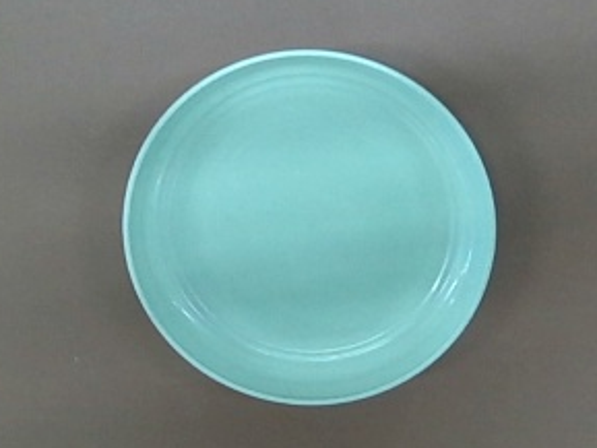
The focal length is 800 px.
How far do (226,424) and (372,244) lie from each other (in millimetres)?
145

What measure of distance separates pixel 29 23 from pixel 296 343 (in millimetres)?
224

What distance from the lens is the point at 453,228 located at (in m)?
0.433

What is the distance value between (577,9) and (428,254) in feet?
0.497

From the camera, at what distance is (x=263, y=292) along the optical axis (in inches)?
17.85

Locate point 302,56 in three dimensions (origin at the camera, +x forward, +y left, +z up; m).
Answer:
(0.397, -0.002, 0.082)

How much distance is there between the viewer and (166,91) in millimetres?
429

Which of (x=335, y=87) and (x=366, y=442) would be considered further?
(x=366, y=442)

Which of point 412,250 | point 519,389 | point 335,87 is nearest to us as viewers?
point 335,87

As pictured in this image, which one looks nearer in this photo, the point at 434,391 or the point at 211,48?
the point at 211,48

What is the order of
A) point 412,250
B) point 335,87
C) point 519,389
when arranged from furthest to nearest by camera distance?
point 519,389, point 412,250, point 335,87

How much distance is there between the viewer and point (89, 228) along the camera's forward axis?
17.80 inches

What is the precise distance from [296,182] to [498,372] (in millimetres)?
167

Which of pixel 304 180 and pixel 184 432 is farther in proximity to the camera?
pixel 184 432

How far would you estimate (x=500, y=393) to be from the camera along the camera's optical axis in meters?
0.473

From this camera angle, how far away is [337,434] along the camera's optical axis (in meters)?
0.484

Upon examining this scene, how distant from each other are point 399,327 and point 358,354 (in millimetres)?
28

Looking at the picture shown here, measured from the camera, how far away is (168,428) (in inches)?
19.18

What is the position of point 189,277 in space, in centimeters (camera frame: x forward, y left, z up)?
(44.7, 6.0, -3.0)

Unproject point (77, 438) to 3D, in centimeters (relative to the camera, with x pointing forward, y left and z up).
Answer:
(49.1, 13.4, -13.1)

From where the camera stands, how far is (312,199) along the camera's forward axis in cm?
43.7

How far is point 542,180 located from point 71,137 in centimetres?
25.7

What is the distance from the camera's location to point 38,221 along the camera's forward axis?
452 millimetres
